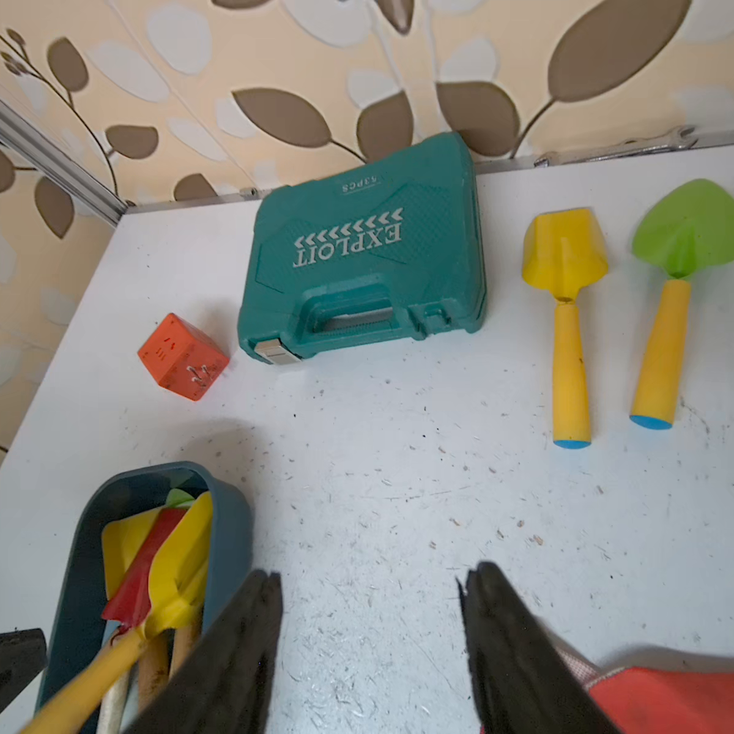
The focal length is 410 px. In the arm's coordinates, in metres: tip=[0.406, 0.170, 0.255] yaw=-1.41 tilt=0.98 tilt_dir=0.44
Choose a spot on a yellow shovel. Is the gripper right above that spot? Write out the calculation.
Yellow shovel: at (563, 238)
Spot straight below the gripper: (491, 586)
Error right in the picture ≈ 0.093 m
Error up in the picture ≈ 0.247 m
Picture right, in the arm's axes = (cos(yaw), sin(yaw)) = (cos(-1.41), sin(-1.41)) = (0.160, -0.987)
Picture up, in the arm's axes = (-sin(yaw), cos(yaw)) = (0.987, 0.160)
Move = error right * picture right + error up * picture up = 0.093 * (0.160, -0.987) + 0.247 * (0.987, 0.160) = (0.259, -0.052) m
New position = tip + move = (0.406, 0.170) + (0.259, -0.052) = (0.665, 0.118) m
Length of the move = sqrt(0.259^2 + (-0.052)^2) = 0.264 m
Lined up (within 0.02 m)? 0.264 >= 0.02, so no
